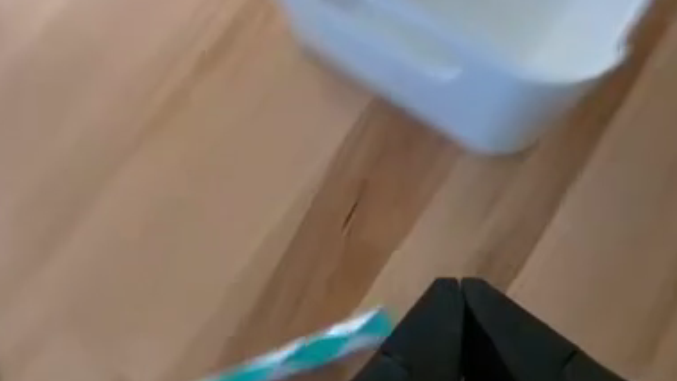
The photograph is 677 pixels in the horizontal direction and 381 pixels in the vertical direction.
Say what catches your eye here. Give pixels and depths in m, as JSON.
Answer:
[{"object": "blue-handled spoon", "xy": [263, 374], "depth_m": 0.205}]

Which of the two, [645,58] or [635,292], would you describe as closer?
[635,292]

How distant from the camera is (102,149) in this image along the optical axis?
244mm

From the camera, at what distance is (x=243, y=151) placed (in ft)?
0.786

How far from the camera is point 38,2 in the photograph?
0.267 metres

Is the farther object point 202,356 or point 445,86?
point 202,356

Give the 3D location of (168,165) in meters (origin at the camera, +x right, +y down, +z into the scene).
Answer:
(-0.066, -0.010, 0.240)

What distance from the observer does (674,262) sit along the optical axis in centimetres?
21.3

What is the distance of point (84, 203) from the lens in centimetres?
23.8

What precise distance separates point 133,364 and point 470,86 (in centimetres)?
15.4

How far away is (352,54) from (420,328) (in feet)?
0.525

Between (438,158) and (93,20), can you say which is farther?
(93,20)

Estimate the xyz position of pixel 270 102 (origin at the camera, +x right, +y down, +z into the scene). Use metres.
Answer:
(-0.027, -0.036, 0.245)

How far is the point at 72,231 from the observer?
234 millimetres

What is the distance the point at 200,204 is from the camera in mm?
234

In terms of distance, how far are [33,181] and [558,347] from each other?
8.90 inches

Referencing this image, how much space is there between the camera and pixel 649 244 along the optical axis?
0.216 m

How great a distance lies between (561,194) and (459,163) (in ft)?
0.141
